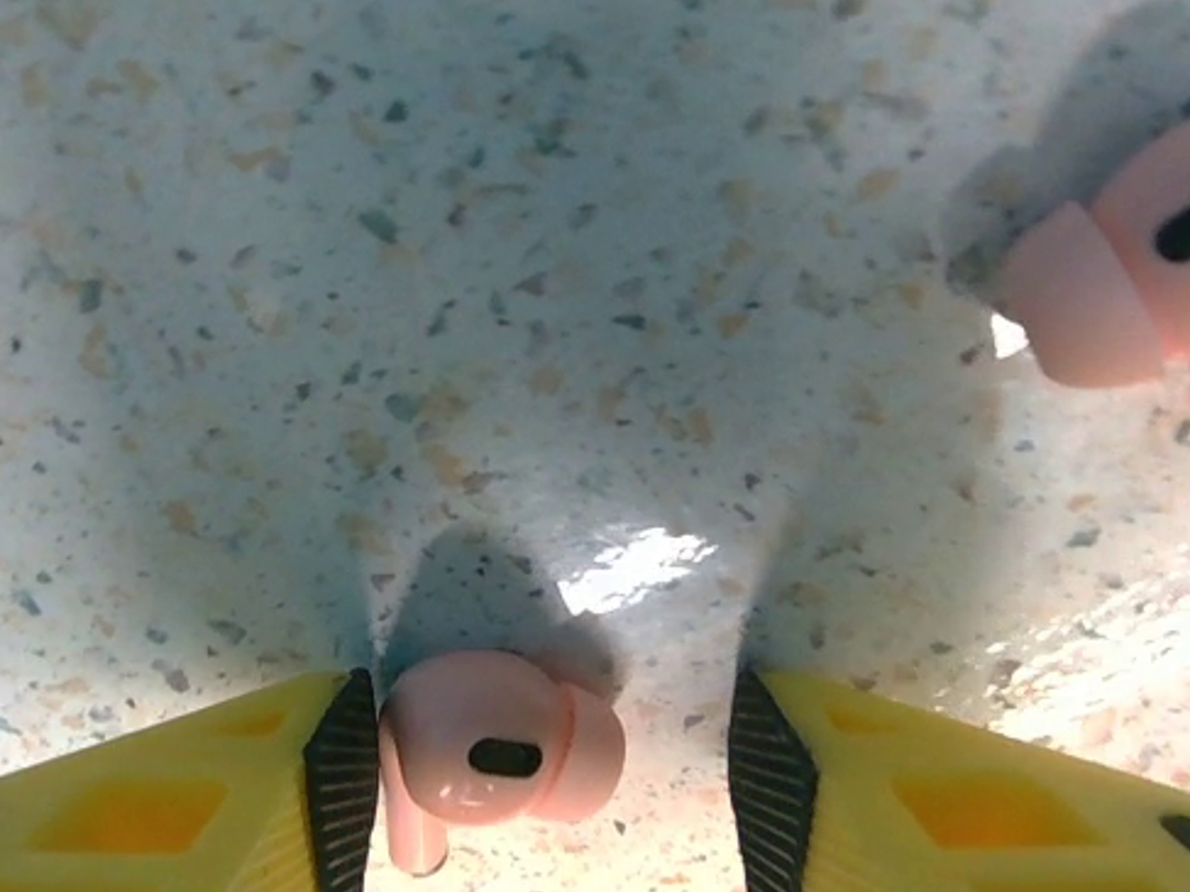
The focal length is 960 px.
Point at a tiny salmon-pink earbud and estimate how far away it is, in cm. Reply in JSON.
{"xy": [489, 741], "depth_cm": 8.5}
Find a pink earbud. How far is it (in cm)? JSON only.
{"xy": [1188, 265], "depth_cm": 5.7}
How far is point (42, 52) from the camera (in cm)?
7.1
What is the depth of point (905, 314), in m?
0.073
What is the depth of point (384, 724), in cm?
9.2
